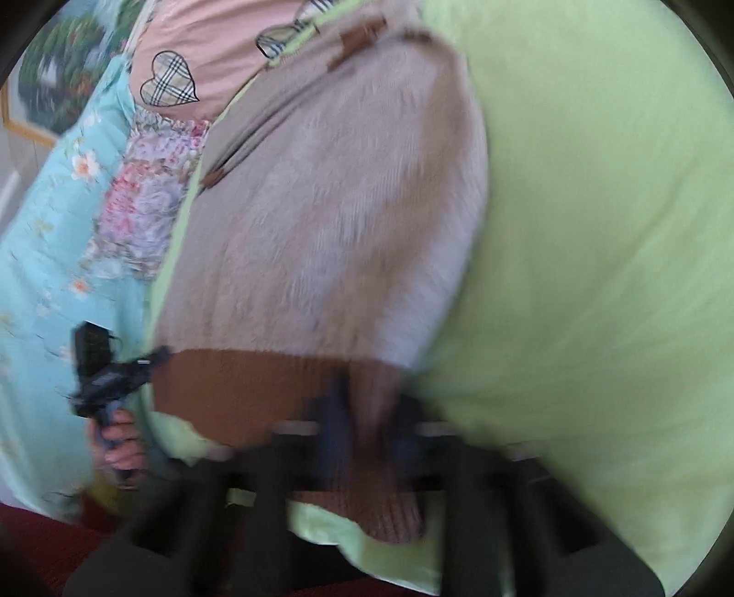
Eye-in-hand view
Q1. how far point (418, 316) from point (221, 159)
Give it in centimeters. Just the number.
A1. 41.5

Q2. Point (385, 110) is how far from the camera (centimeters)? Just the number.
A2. 16.7

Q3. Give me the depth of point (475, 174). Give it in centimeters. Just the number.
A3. 10.6

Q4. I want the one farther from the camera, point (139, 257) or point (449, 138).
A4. point (139, 257)

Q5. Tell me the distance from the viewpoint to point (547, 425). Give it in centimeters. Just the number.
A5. 7.2

